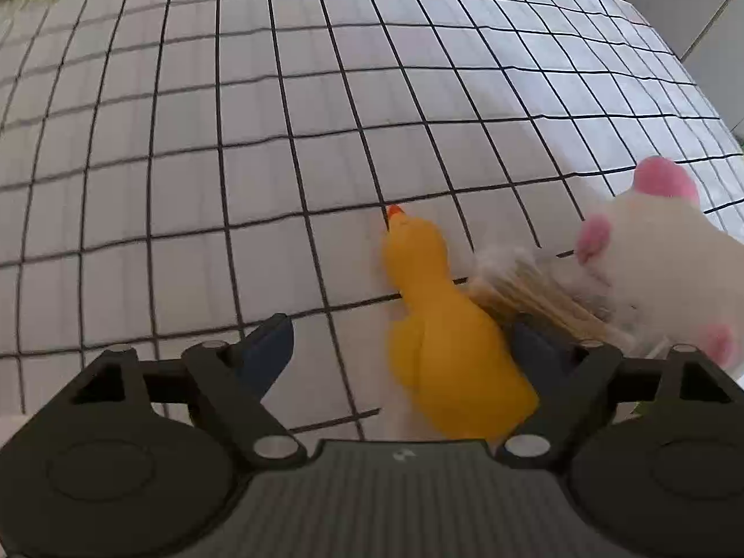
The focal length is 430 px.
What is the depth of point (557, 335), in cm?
11.7
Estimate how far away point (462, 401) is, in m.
0.137
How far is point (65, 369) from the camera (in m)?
0.135
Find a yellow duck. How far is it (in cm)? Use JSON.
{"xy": [450, 355], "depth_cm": 14.4}
